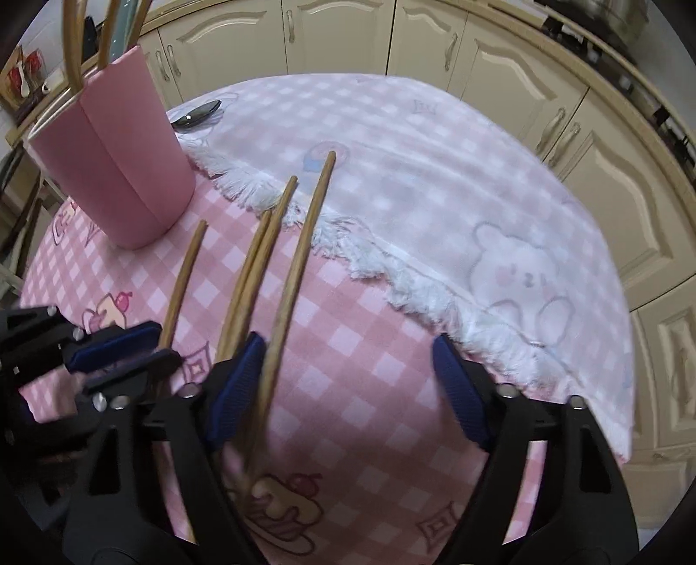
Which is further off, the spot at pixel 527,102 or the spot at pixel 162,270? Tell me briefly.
The spot at pixel 527,102 is more distant.

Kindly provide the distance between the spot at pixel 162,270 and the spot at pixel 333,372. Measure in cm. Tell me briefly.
That's roughly 11.4 centimeters.

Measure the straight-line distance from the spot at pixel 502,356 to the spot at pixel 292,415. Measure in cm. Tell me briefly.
It's about 10.4 centimeters.

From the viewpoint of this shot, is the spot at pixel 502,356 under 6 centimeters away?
nope

